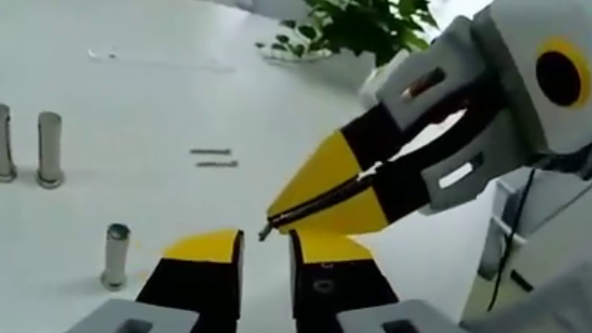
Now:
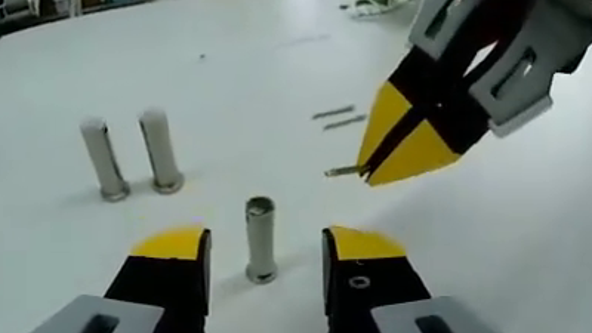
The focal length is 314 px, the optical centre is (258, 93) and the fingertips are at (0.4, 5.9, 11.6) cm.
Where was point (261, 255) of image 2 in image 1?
[114, 269]
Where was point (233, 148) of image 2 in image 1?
[113, 161]
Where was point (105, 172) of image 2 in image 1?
out of view
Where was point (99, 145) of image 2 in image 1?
out of view
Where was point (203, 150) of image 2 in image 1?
[86, 155]
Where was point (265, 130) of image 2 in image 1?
[145, 152]
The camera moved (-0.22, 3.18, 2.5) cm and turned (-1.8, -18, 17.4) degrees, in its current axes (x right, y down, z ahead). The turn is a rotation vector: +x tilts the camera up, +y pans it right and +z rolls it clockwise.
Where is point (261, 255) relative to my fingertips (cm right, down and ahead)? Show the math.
Match in image 1: (114, 269)
Lens distortion: too large to triangulate
Estimated depth ≈ 15.2 cm
Right of the camera ≈ 0.2 cm
Down from the camera ≈ 8.7 cm
Offset = (right, down, depth) - fingertips = (0.2, 8.7, 15.2) - (0.4, 5.9, 11.6) = (-0.2, 2.8, 3.6) cm
Is that point where the fingertips would close? no
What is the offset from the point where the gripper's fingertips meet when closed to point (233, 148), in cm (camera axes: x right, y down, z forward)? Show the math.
Match in image 1: (113, 161)
Lens distortion: too large to triangulate
Estimated depth ≈ 28.2 cm
Right of the camera = (x - centre x) · depth / focal length = (233 - 258) · 28.2 / 314 = -2.2 cm
Down from the camera = (y - centre y) · depth / focal length = (148 - 93) · 28.2 / 314 = 4.9 cm
Offset = (right, down, depth) - fingertips = (-2.2, 4.9, 28.2) - (0.4, 5.9, 11.6) = (-2.6, -1.0, 16.6) cm
Is that point where the fingertips would close? no
